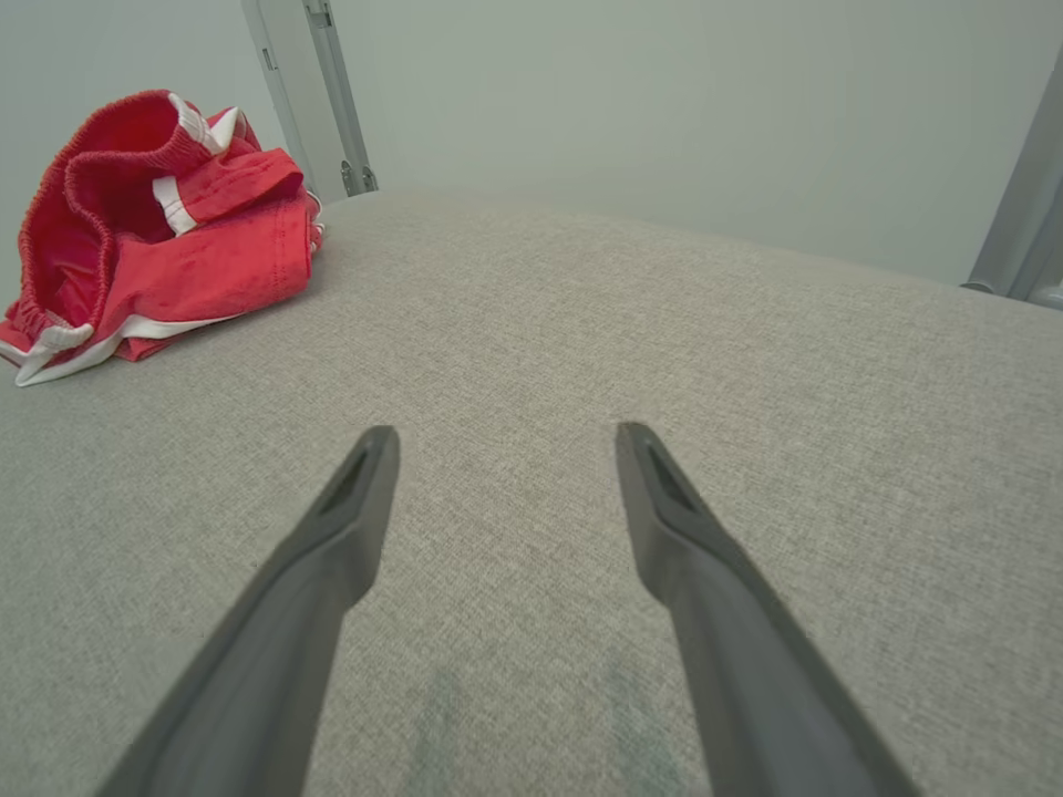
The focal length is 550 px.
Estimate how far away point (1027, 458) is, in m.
0.18
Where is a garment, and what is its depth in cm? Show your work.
Pixel: (169, 234)
Edge pixels: (22, 273), (292, 162)
Size in the image = √((292 − 22)² + (273 − 162)²) = 292 px
Physical size ≈ 16.7 cm
Depth = focal length × physical size / size in the image = 550 × 16.7 / 292 = 31.5 cm
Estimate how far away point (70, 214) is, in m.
0.32
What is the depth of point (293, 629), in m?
0.07
